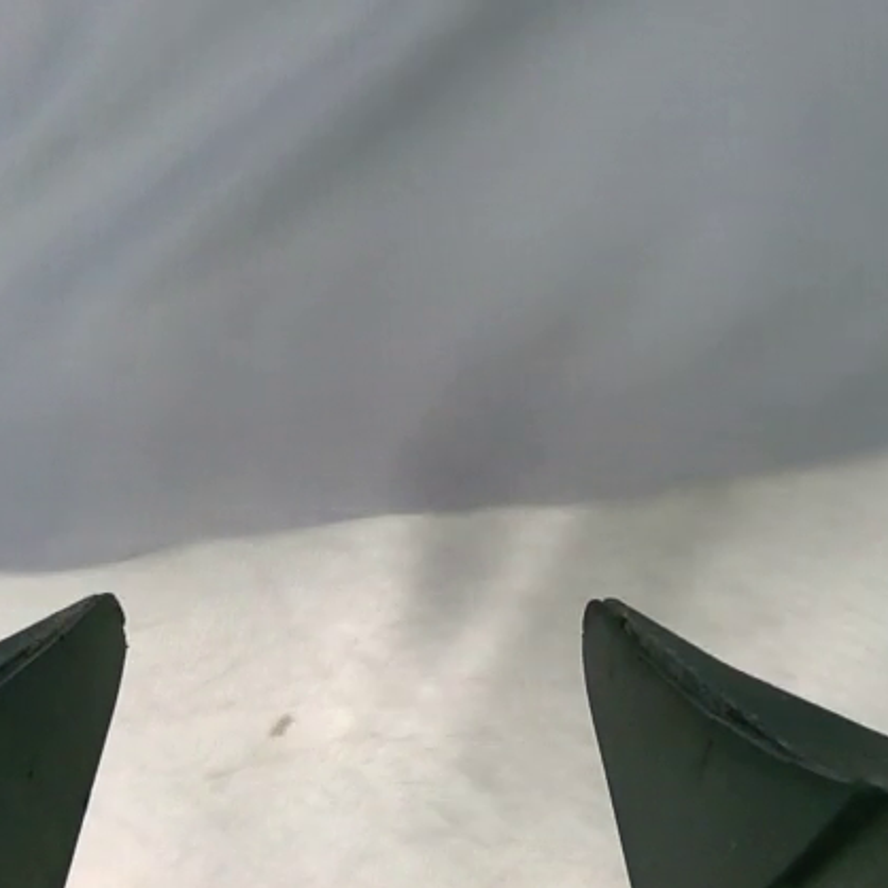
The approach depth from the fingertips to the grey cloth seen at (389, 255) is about 202 mm.
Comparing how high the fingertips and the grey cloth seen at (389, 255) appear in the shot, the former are lower.
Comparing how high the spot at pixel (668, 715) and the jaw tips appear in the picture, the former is lower.
